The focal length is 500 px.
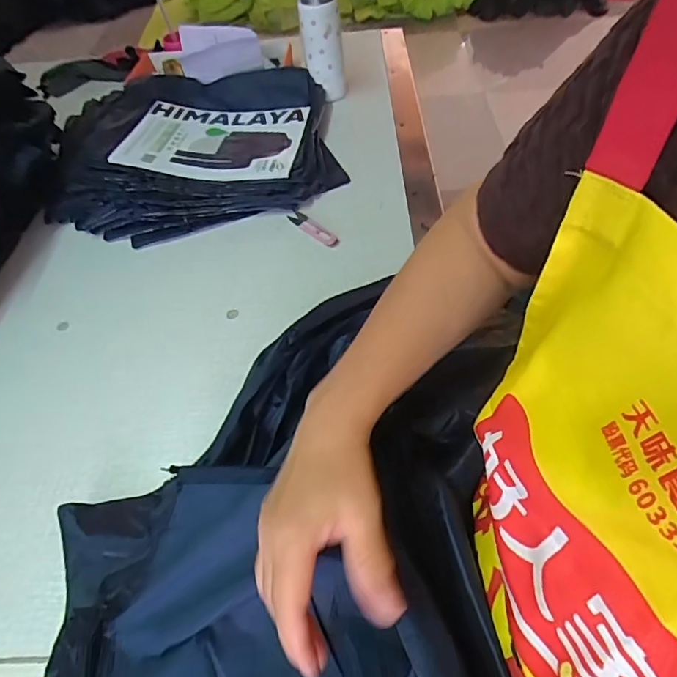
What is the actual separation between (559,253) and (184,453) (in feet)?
1.346

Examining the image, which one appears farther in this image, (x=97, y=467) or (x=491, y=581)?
(x=97, y=467)

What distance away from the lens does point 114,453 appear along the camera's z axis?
1.726 ft

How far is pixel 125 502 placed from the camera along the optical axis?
48.2 centimetres

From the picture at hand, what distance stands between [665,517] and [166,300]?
1.981ft

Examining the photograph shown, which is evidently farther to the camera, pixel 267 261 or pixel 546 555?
pixel 267 261

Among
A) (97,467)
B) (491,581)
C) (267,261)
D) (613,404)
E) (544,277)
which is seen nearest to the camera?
(613,404)

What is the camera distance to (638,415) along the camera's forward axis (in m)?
0.197

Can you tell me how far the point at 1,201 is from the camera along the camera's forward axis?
703 mm

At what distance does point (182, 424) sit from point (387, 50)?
924 millimetres

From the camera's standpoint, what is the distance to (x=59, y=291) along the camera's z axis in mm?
682

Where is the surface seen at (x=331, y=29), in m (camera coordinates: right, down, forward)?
(-0.012, -0.532, 0.859)

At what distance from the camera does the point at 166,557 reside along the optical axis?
0.409m

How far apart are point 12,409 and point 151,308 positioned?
0.192 m

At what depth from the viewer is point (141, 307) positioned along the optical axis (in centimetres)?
65.7

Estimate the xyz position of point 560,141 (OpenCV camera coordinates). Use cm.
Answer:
(11.8, -10.5, 26.6)

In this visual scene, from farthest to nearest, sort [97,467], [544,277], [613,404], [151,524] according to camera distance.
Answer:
[97,467], [151,524], [544,277], [613,404]

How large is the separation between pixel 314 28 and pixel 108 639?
2.904ft

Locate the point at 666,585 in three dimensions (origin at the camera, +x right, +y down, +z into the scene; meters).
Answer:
(0.115, 0.086, 0.175)

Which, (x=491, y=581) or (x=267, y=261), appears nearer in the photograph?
(x=491, y=581)

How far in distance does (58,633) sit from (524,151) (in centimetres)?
51.1

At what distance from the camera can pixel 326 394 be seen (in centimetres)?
32.5

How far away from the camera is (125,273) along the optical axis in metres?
0.687
